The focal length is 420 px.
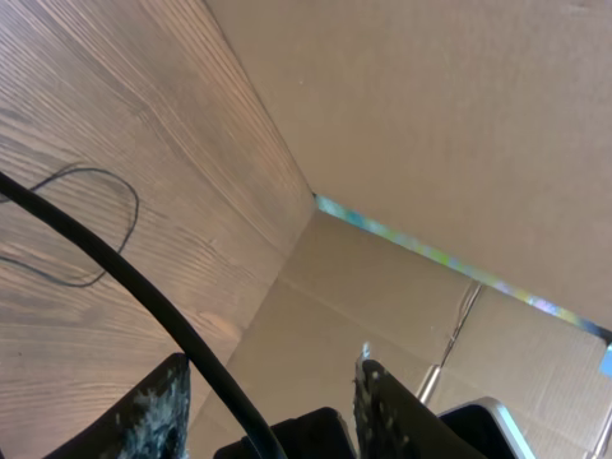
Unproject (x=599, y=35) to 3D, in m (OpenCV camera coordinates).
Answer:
(0.222, -0.148, 0.327)

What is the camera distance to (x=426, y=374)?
928mm

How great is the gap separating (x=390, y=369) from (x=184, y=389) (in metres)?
0.931

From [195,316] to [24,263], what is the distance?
0.404 metres

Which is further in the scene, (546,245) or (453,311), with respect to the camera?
(453,311)

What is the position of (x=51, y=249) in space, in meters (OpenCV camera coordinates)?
(-0.306, 0.024, 0.476)

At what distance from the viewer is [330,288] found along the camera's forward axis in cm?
104.5

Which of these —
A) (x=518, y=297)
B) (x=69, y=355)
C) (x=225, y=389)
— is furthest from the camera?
(x=518, y=297)

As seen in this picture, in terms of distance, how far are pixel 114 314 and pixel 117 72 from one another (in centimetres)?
35.4

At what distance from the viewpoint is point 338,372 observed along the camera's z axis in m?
0.972

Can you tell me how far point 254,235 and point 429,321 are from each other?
444 mm

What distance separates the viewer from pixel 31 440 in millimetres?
567

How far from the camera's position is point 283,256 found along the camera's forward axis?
106.7cm

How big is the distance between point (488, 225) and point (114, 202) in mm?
582

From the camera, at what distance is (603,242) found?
0.573m

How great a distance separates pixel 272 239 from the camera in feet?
3.195

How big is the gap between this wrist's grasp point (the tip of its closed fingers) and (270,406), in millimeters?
972

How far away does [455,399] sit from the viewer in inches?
35.31

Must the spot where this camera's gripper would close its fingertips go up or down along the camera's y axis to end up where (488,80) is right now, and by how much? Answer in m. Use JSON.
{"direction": "up", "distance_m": 0.183}

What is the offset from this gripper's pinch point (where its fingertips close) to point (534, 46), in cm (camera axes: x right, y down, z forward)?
(20.1, -19.0, 26.8)

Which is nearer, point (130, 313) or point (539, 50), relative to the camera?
point (539, 50)

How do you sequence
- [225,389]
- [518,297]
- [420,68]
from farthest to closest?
[518,297]
[420,68]
[225,389]

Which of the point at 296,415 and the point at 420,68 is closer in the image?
the point at 420,68

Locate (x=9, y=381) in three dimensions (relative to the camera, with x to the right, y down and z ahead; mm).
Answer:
(-376, 193, 496)

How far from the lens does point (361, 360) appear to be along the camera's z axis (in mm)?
970

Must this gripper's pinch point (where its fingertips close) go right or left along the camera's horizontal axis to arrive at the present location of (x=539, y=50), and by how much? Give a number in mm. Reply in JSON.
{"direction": "right", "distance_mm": 205}

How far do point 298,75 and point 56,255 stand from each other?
1.310 feet
